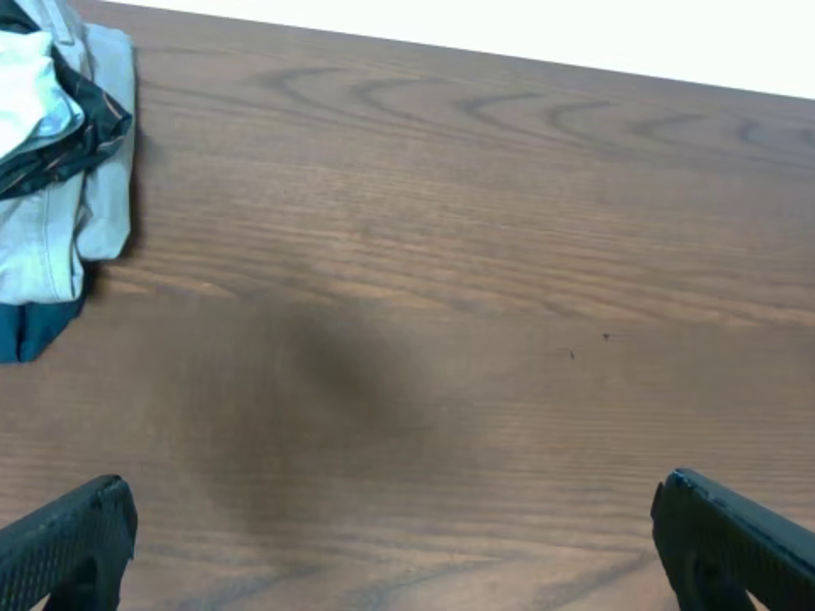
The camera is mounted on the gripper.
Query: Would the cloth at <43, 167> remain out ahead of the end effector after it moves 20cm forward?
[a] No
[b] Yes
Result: [b] Yes
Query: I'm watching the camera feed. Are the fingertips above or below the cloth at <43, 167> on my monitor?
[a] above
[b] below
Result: [b] below
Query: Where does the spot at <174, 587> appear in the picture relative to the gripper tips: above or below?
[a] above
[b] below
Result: [b] below
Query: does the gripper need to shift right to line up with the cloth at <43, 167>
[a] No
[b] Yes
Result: [a] No
